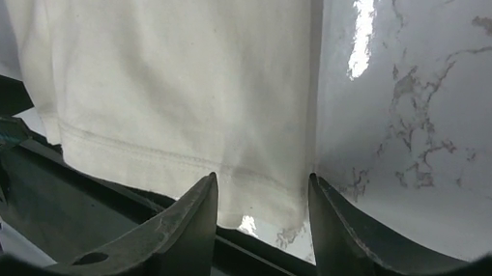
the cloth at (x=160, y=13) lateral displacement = Left by 0.041 m
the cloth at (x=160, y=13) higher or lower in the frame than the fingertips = Higher
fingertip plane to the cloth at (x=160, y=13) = 0.055 m
